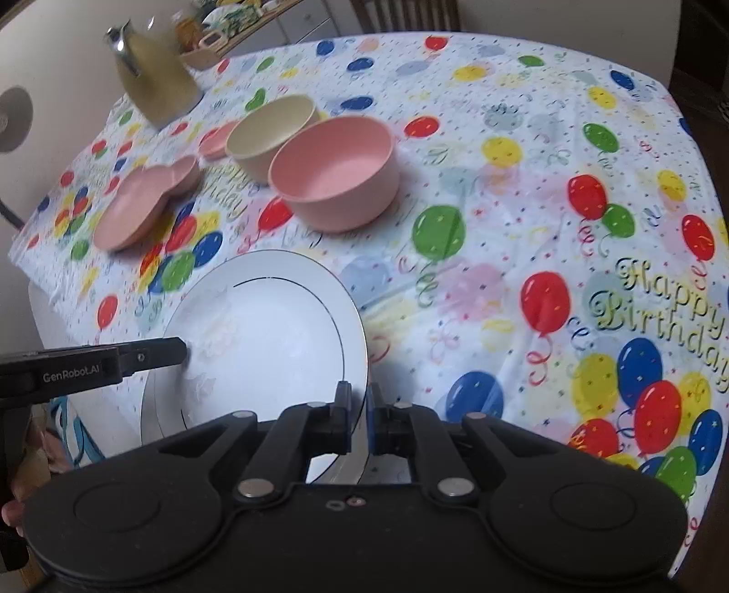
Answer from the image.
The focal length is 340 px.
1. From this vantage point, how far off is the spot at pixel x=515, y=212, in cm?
24.5 cm
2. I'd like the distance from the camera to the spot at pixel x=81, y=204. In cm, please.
54.4 cm
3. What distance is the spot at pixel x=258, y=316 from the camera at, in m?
0.190 m
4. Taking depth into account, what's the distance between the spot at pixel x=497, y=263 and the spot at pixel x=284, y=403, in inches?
6.9 in
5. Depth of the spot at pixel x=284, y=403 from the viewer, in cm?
16.8 cm
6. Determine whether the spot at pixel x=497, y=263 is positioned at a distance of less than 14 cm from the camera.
No
